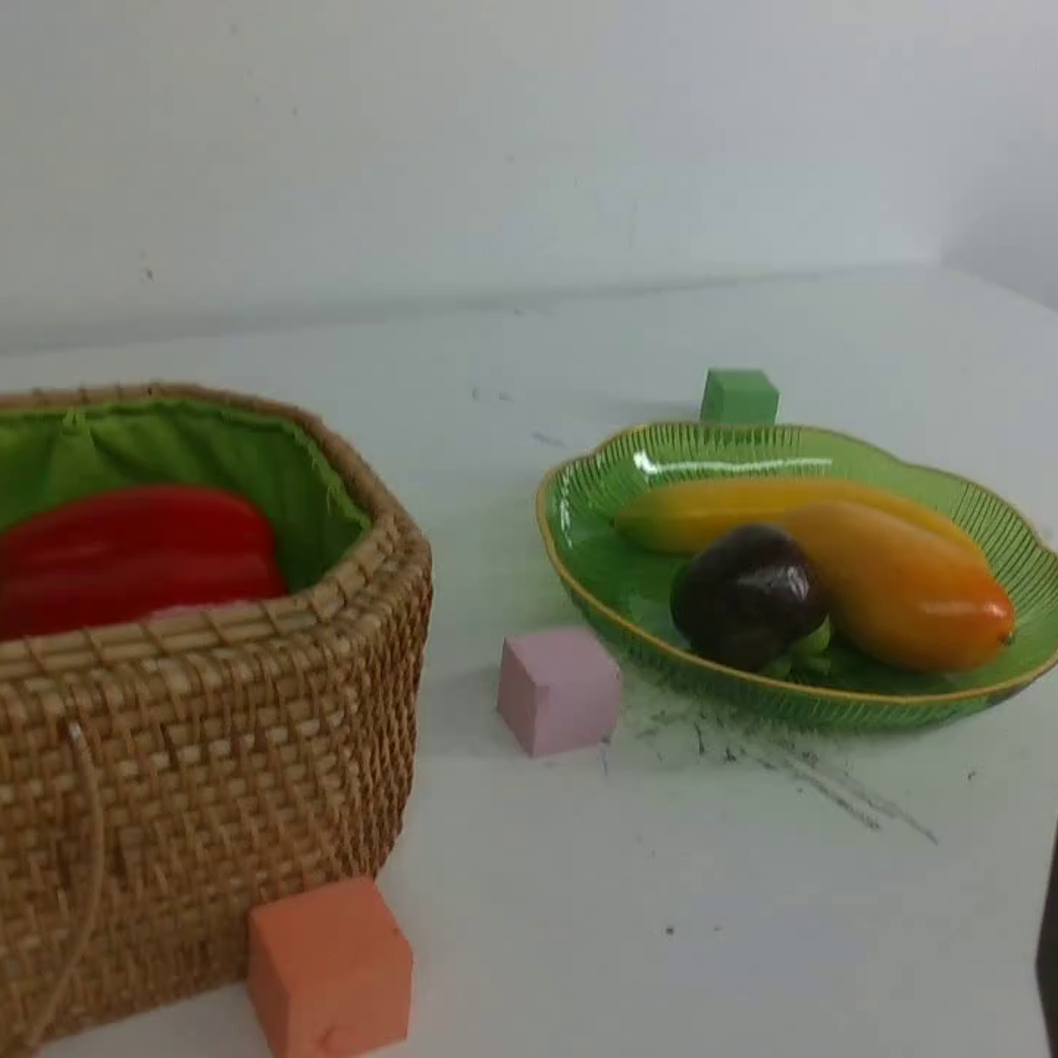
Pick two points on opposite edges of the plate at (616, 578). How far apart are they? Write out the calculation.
Physical size ≈ 24.1 cm
Edge pixels: (542, 483), (1055, 662)
Apparent size = √((1055 − 542)² + (662 − 483)²) = 543 px
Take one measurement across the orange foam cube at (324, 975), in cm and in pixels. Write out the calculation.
Physical size ≈ 4.7 cm
Edge pixels: (252, 999), (408, 948)
Apparent size = √((408 − 252)² + (999 − 948)²) = 164 px
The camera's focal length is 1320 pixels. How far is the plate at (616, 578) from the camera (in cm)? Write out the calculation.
Depth = focal length × physical size / apparent size = 1320 × 24.1 / 543 = 58.6 cm
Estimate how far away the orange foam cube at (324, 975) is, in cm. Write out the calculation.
Depth = focal length × physical size / apparent size = 1320 × 4.7 / 164 = 37.8 cm
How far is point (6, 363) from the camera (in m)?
0.738
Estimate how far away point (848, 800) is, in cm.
49.8
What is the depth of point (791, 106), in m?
0.943
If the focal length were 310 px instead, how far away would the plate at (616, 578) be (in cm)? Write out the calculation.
Depth = focal length × physical size / apparent size = 310 × 24.1 / 543 = 13.8 cm
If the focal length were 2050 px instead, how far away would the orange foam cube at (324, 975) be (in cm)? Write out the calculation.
Depth = focal length × physical size / apparent size = 2050 × 4.7 / 164 = 58.8 cm
